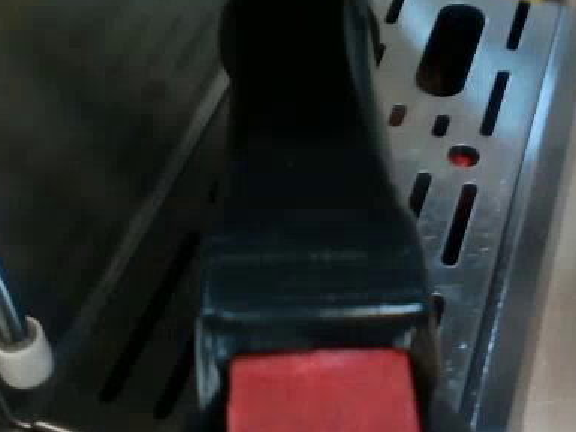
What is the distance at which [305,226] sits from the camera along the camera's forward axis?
0.104m

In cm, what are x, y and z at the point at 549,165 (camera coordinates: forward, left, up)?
(31.6, -9.0, 1.7)

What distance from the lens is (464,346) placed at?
10.34 inches

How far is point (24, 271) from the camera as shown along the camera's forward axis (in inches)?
8.68

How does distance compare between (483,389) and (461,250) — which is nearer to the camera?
(483,389)

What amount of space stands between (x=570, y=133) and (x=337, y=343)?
0.258 meters

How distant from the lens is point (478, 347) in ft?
0.864

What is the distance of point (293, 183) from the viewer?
0.363 ft

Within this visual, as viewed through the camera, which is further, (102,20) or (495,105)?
(495,105)

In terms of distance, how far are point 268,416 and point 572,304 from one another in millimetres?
279

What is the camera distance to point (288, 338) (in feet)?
0.311

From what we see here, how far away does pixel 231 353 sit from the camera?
0.312ft

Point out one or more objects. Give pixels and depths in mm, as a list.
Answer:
- dark handle [302, 156]: 115 mm

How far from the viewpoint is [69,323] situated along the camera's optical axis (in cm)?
25.6

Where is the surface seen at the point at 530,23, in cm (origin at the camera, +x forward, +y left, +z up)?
(36.4, -9.5, 7.6)

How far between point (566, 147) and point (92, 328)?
17.6cm

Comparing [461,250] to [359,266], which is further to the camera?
[461,250]

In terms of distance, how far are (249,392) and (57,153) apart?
0.146 metres
